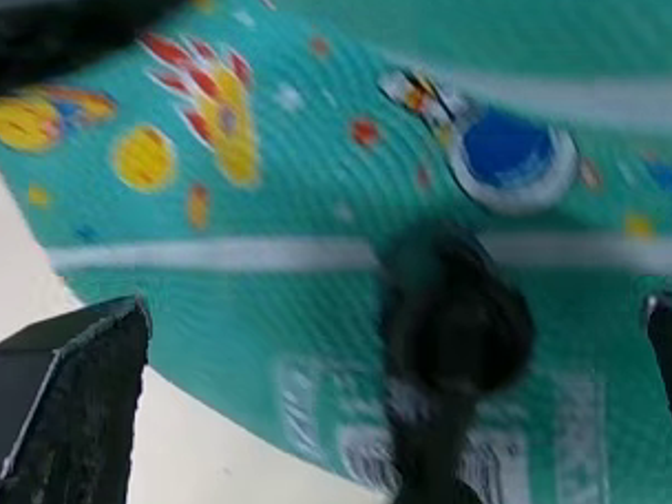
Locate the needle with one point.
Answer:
(449, 328)

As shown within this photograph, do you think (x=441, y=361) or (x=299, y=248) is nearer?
(x=441, y=361)

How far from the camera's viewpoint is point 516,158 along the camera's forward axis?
12.7 centimetres

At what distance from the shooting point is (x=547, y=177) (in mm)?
125

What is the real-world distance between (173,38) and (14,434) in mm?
96

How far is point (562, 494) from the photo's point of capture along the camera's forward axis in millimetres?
135

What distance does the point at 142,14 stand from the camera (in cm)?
14.2

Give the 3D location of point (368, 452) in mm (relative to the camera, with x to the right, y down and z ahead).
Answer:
(5, 35, 151)

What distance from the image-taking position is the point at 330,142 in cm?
14.4

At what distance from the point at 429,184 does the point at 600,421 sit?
44 millimetres

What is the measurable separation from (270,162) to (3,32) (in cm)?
4.8

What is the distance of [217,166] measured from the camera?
0.510 ft

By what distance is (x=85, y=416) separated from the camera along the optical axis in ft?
0.259

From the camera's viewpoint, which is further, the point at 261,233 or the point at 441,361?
the point at 261,233

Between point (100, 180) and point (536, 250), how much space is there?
0.274ft

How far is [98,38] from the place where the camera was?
5.60 inches

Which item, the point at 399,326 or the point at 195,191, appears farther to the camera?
the point at 195,191

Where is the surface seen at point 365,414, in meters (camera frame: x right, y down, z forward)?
(0.005, 0.028, 0.149)
